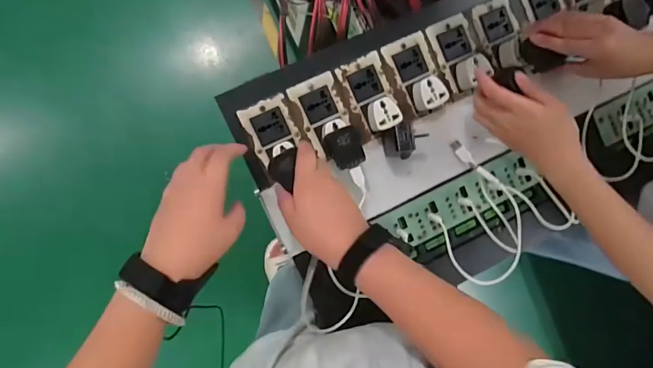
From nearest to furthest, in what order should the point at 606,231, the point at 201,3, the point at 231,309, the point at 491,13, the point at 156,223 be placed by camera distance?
the point at 156,223
the point at 606,231
the point at 491,13
the point at 231,309
the point at 201,3

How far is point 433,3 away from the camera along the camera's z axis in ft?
1.91

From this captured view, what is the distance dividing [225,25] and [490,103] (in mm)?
1286

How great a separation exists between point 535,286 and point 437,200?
1.17 meters

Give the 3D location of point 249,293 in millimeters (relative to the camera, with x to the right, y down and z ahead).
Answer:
(-173, 247, 867)

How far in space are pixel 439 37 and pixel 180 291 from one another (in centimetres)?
45.2

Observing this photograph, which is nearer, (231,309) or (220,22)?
(231,309)

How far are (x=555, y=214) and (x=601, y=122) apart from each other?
0.18 metres

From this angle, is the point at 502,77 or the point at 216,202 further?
the point at 502,77

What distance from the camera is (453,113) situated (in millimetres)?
529

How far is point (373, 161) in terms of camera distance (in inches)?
20.55

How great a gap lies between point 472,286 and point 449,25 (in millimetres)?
1261

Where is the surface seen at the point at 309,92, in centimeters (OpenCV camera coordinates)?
(-2.2, -12.0, 50.4)

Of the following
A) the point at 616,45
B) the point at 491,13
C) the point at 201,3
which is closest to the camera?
the point at 616,45

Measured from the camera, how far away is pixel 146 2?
1.33 m

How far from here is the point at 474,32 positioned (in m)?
0.54

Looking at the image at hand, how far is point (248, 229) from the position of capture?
0.89m

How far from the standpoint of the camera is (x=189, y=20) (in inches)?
56.18

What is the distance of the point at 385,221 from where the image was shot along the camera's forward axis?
53.6 cm

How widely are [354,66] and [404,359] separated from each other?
0.36 meters

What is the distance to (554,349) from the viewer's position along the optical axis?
1.39m

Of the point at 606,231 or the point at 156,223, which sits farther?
the point at 606,231

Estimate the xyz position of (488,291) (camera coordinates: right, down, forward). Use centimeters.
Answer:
(62.8, 41.5, 148.4)
